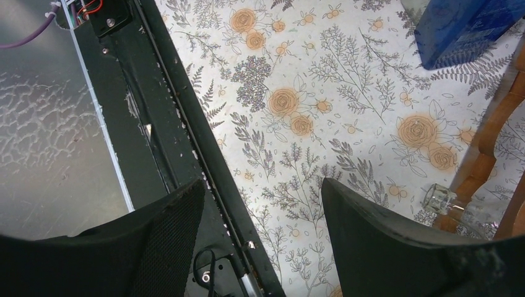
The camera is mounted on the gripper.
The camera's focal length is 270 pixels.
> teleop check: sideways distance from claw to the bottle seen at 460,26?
right by 0.182 m
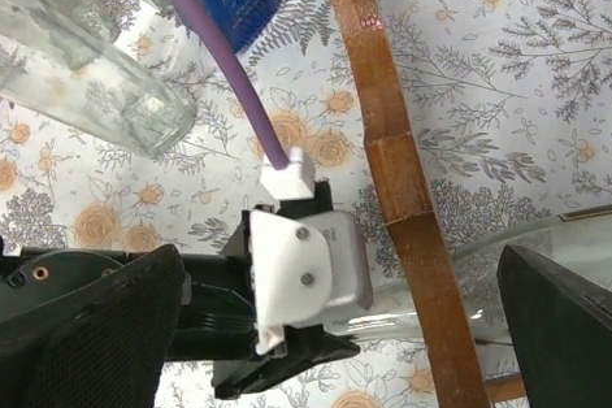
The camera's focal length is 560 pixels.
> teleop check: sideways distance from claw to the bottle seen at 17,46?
left by 0.190 m
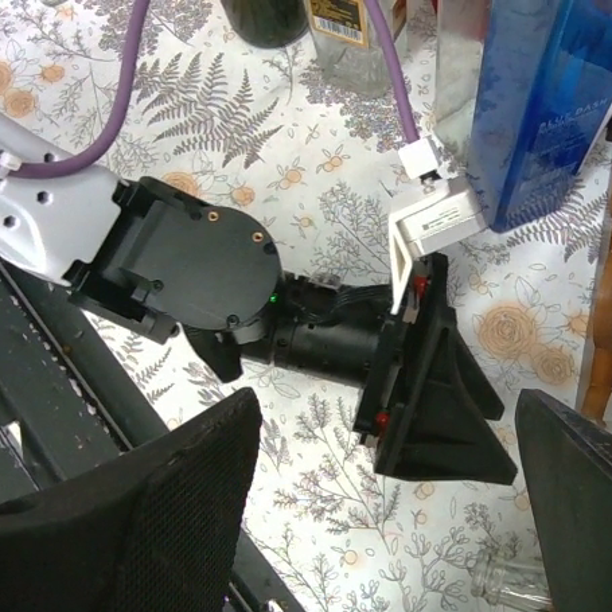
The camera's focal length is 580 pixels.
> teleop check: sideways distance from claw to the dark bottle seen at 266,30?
left by 0.106 m
